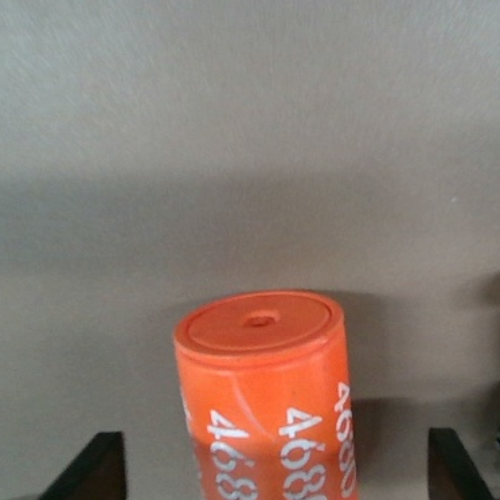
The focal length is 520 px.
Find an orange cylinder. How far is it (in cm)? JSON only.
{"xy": [261, 356], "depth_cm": 12.1}
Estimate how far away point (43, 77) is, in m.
0.14
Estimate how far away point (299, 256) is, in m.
0.15
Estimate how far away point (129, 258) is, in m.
0.16
